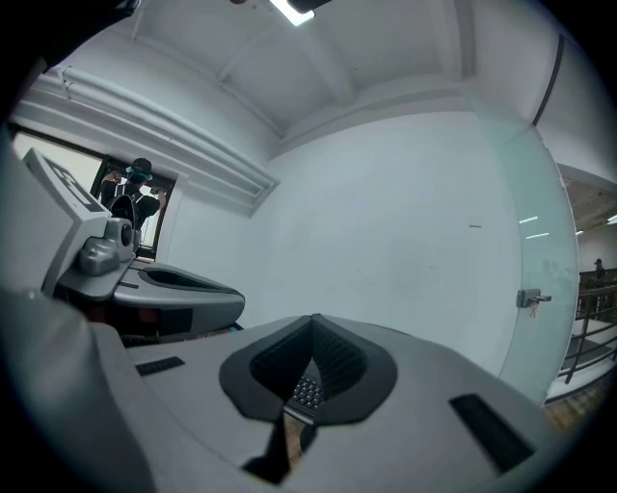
Q1. camera to the surface at [236, 230] distance pls
Measure in centimeters. Digits only.
A1. 180

Q2. Please tell me the depth of the surface at [350, 128] as seen from the camera. Measure in centimeters. Digits only.
A2. 130

Q3. depth from camera for the surface at [431, 141]
Measure in centimeters. Digits only.
A3. 84

Q4. Tell me whether the surface at [305, 150] is closer to the camera than the surface at [318, 203].
A4. no

Q5. How far back from the lens is the surface at [208, 266]? Measure in centimeters. Digits only.
A5. 152

Q6. What's the range from the camera to the surface at [229, 263]? Measure in centimeters. Digits only.
A6. 172

Q7. Distance from the surface at [431, 141] to the surface at [229, 263]? Measure in centimeters. Digits only.
A7. 247

